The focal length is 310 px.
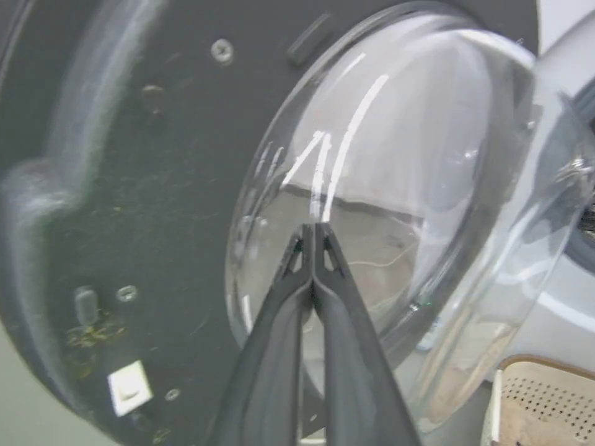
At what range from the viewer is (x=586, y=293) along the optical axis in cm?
40.3

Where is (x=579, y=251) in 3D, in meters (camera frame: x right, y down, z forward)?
(0.400, 0.042, 0.392)

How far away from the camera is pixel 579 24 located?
0.280 meters

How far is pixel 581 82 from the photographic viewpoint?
0.306m

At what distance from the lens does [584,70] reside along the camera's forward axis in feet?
0.984

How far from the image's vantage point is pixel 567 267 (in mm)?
407

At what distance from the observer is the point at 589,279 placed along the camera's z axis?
1.299 ft

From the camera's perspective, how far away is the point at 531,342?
484 mm

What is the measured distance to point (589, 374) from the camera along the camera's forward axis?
1.412ft

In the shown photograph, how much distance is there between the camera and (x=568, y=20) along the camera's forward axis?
0.283m
